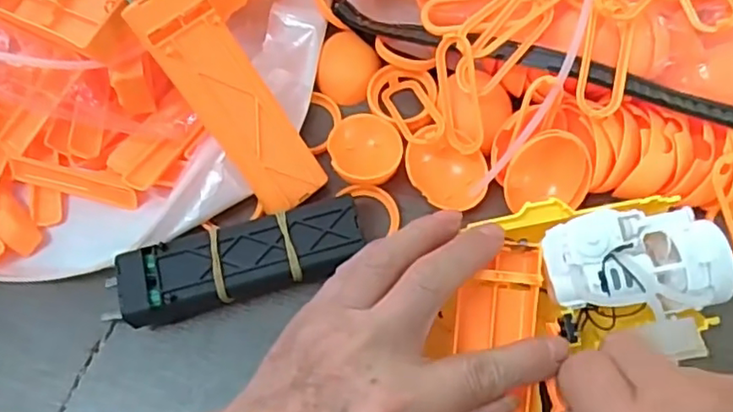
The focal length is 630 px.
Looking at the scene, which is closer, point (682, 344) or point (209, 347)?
point (682, 344)

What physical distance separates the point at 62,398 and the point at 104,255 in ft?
0.216

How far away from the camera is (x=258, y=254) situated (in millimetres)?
278

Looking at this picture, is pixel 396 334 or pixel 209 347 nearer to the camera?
pixel 396 334

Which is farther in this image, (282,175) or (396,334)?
(282,175)

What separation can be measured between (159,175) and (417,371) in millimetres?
162

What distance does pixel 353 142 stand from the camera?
1.020 ft

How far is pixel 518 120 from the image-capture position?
0.931 feet

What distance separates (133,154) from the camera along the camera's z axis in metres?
0.306

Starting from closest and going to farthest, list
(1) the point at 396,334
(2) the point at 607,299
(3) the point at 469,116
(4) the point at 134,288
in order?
1. (1) the point at 396,334
2. (2) the point at 607,299
3. (4) the point at 134,288
4. (3) the point at 469,116

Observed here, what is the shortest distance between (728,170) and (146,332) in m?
0.271

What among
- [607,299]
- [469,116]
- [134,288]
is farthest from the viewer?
[469,116]

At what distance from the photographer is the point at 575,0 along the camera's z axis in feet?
0.911

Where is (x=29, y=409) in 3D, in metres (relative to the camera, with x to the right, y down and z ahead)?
(-0.148, 0.089, 0.276)

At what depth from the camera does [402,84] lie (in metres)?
0.329

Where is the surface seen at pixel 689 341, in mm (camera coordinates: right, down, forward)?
(128, 54, 245)

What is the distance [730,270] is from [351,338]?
0.493 feet

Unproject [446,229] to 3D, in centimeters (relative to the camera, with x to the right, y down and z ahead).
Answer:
(3.3, 0.9, 25.5)

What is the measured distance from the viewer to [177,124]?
31.3cm

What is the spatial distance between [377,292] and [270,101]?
0.107m

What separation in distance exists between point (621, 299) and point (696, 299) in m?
0.028

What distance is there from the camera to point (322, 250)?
11.00 inches

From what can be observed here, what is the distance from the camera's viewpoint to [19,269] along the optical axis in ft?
0.988
